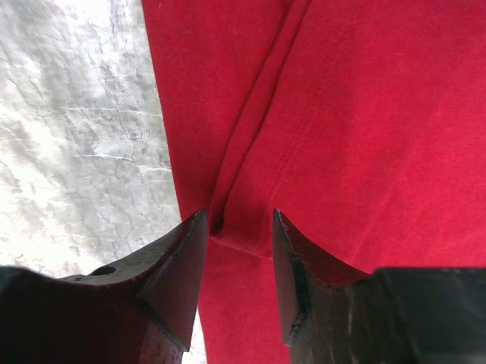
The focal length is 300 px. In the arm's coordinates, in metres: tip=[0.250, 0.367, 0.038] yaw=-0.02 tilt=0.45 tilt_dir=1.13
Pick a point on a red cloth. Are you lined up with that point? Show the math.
Red cloth: at (335, 113)
Spot straight below the gripper: (233, 202)
Gap right in the picture ≈ 0.053 m
Gap up in the picture ≈ 0.046 m
Picture right, in the arm's axes = (cos(yaw), sin(yaw)) = (cos(-0.02), sin(-0.02)) = (1.000, -0.020)
Picture up, in the arm's axes = (-sin(yaw), cos(yaw)) = (0.020, 1.000)
Move = gap right × picture right + gap up × picture up = 0.053 × (1.000, -0.020) + 0.046 × (0.020, 1.000) = (0.054, 0.045) m
Target = tip + move = (0.250, 0.367) + (0.054, 0.045) = (0.304, 0.412) m
Distance to move = √(0.054² + 0.045²) = 0.070 m
Lined up (within 0.02 m)? 0.070 ≥ 0.02, so no
